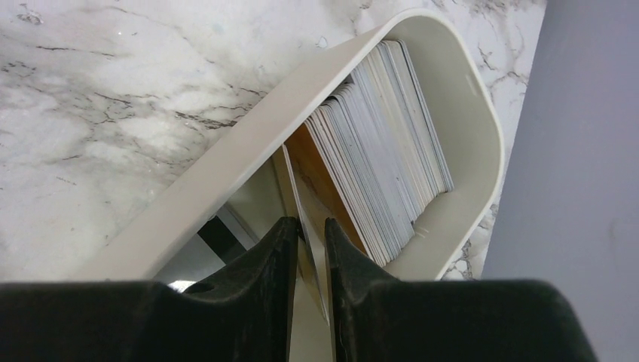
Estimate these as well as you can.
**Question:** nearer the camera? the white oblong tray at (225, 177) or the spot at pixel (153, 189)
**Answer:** the white oblong tray at (225, 177)

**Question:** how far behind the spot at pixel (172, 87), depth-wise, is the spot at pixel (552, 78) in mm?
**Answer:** roughly 172 mm

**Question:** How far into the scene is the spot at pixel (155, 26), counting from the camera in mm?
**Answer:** roughly 148 mm

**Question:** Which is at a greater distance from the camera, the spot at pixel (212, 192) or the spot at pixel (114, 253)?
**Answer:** the spot at pixel (114, 253)

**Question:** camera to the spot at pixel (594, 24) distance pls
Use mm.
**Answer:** roughly 310 mm

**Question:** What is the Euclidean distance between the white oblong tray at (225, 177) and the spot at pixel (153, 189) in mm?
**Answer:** roughly 66 mm

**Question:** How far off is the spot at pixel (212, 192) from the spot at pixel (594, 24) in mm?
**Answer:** roughly 392 mm

